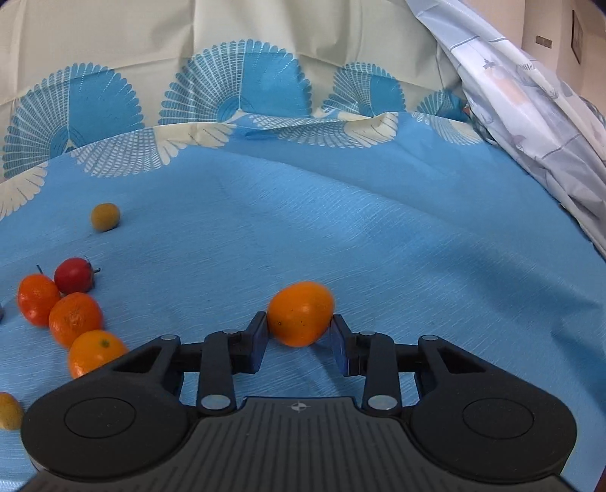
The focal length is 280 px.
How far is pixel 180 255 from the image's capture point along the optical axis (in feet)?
0.64

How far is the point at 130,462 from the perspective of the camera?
33 mm

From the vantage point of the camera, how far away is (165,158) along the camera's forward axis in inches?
12.14

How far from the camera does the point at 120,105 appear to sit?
324 mm

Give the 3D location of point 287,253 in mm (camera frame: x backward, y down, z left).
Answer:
(-204, -1, 9)

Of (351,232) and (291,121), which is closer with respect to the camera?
(351,232)

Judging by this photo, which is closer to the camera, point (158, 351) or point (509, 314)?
point (158, 351)

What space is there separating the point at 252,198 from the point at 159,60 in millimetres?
310

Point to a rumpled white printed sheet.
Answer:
[530,114]

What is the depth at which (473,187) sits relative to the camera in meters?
0.33

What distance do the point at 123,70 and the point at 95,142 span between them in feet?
0.39

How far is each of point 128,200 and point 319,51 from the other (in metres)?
0.40

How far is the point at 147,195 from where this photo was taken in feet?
0.82

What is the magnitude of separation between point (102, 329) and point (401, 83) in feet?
2.24

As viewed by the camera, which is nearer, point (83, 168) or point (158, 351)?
point (158, 351)

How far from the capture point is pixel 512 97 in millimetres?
406

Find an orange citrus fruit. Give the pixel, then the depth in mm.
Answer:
(301, 319), 123 mm

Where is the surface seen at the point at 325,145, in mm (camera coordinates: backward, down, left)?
(-378, -154, -35)

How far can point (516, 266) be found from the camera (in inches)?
6.43
